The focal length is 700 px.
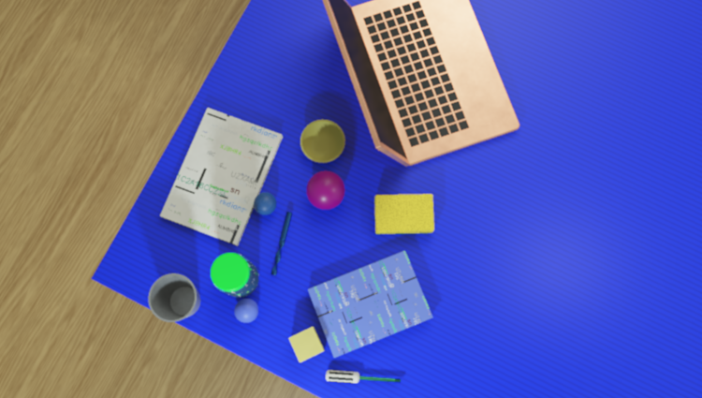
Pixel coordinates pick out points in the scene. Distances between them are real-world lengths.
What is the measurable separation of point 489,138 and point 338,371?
486 millimetres

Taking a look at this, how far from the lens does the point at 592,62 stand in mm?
1299

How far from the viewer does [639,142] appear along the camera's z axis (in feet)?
4.16

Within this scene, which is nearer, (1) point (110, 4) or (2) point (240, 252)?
(2) point (240, 252)

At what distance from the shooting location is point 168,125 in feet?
6.28

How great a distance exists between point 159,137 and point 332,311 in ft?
3.10

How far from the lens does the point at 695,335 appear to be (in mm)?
1195

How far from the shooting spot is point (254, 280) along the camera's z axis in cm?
115.8

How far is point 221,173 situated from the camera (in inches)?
48.92

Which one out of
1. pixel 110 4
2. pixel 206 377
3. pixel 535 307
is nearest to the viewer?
pixel 535 307

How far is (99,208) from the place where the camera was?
6.124 feet

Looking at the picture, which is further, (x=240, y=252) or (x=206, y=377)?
(x=206, y=377)

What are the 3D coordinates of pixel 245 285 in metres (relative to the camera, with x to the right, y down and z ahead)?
(-0.168, 0.137, 1.119)

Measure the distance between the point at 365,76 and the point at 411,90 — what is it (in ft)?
0.46

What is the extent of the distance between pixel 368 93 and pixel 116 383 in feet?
3.60

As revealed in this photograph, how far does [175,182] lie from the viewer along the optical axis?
124.0cm

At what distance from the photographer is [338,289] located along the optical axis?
119.2cm

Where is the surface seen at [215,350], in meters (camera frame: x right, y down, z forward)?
(-0.345, 0.387, 1.789)

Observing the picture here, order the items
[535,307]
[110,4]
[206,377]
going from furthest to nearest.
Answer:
1. [110,4]
2. [206,377]
3. [535,307]

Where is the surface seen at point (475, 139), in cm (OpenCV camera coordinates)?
(22.4, -10.7, 125.6)

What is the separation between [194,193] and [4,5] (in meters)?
1.17

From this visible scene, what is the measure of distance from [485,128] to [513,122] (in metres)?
0.05
